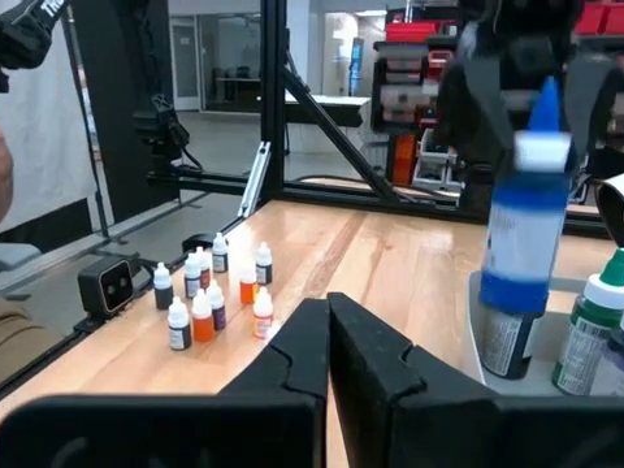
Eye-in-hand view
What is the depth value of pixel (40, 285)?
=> 204cm.
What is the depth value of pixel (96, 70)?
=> 240cm.
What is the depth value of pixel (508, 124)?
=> 23cm.
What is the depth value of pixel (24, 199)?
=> 206cm.
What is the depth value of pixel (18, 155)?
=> 201cm.
